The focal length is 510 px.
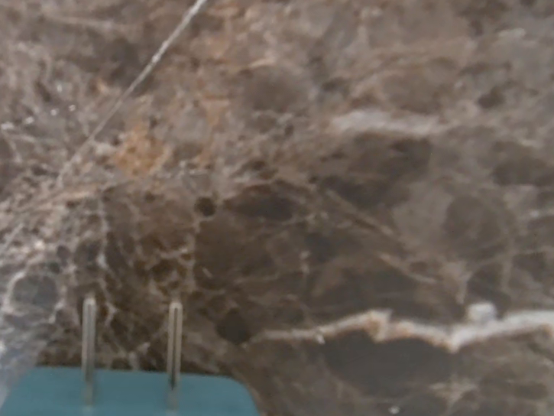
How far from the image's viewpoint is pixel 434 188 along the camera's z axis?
97mm

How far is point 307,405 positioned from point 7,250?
6.0cm

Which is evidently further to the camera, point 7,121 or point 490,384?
point 490,384

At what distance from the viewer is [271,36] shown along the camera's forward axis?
0.088 metres

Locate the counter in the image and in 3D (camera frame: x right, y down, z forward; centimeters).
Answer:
(110, 25), at (-2.7, -2.8, 8.1)

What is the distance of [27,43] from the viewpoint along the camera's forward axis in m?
0.078

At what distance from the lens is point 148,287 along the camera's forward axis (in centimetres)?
8.7

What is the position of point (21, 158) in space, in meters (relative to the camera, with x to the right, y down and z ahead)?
(-0.043, -0.008, 0.080)

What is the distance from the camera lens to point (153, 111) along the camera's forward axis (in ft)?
0.277

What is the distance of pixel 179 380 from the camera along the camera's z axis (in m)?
0.084

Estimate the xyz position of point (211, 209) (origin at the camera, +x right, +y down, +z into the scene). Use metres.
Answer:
(-0.012, 0.000, 0.088)

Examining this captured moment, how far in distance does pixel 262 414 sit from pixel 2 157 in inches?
2.48

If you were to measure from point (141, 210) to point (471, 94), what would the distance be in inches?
2.20

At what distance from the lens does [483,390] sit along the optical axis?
10.3 cm

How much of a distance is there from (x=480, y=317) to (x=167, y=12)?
7.2 centimetres

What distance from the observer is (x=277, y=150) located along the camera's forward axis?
9.0 cm
